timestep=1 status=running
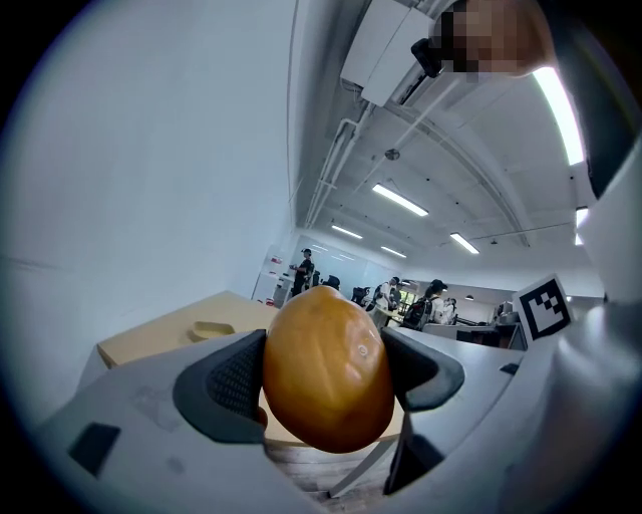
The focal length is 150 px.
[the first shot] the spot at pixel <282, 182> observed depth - 1.5 meters
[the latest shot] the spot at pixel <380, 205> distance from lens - 4.1 meters
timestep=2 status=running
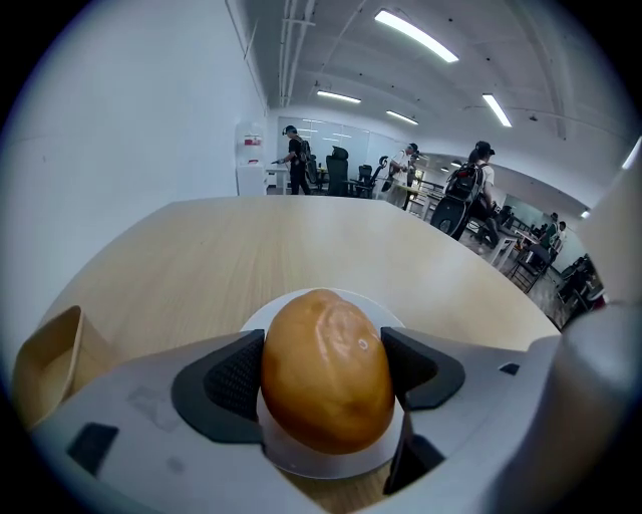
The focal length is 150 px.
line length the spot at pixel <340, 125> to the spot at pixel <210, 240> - 5.3 meters
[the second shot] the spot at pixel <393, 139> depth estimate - 4.1 meters
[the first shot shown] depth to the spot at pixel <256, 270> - 1.9 meters
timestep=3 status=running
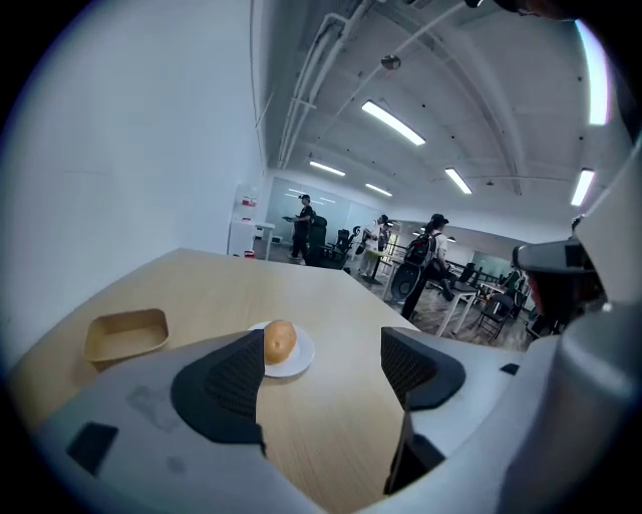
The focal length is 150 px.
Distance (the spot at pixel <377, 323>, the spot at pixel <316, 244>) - 1.8 meters
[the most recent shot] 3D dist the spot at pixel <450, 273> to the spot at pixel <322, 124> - 4.1 meters
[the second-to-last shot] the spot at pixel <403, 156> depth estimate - 2.4 meters
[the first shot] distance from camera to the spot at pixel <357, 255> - 5.1 meters
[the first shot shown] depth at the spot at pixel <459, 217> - 2.9 meters
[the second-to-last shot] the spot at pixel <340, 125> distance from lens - 3.7 meters
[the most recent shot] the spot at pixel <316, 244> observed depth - 2.2 meters
